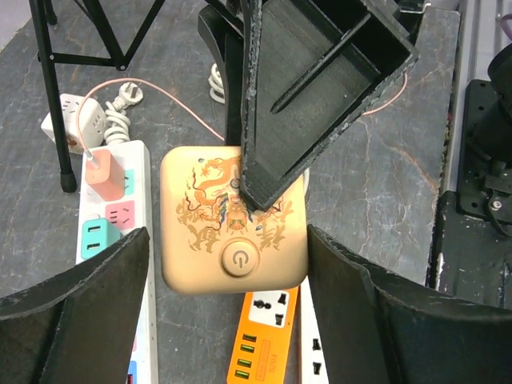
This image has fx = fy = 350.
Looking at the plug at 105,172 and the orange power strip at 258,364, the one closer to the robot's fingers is the orange power strip.
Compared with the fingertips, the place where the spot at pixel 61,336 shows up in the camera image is lower.
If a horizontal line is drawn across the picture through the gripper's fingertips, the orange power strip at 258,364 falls below it.
